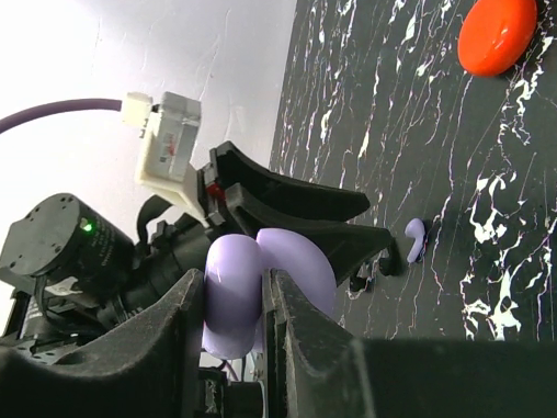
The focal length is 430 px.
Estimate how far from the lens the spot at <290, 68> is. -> ~747 mm
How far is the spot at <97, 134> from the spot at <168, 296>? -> ~718 mm
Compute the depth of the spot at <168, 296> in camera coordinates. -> ~112 mm
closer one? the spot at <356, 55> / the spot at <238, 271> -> the spot at <238, 271>
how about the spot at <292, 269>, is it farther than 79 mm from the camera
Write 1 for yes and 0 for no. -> 1
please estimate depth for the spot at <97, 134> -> ~749 mm
